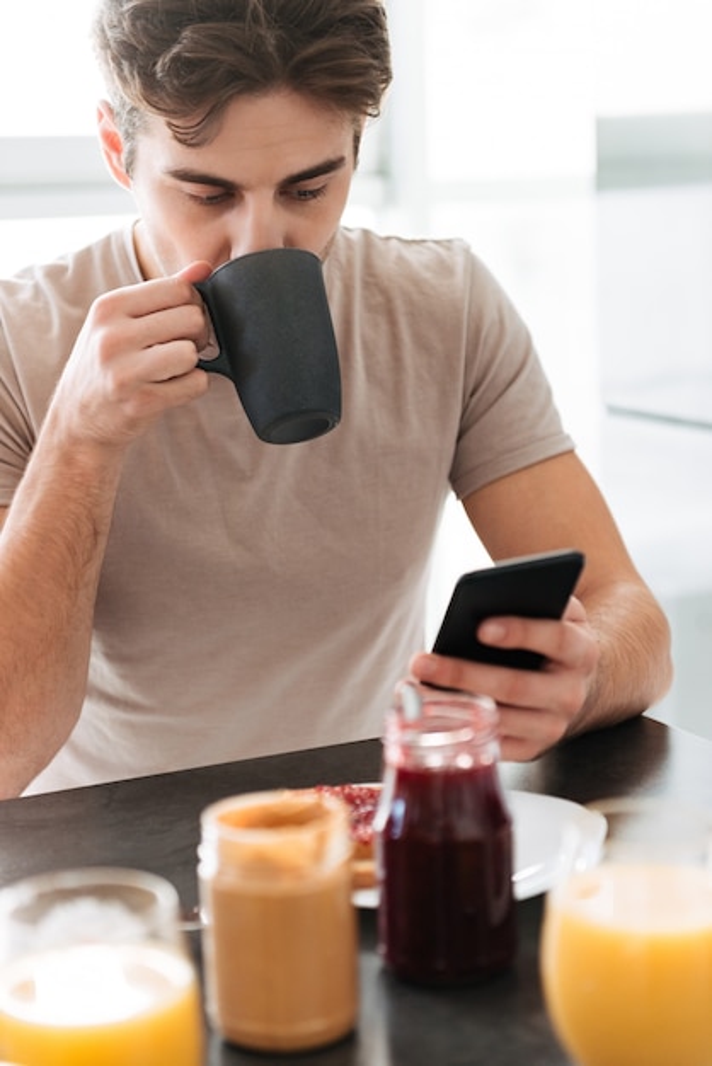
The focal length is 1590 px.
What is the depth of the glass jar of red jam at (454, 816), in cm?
91.8
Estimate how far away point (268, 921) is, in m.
0.842
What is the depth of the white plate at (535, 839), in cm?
110.6
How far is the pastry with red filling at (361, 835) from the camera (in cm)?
113.3
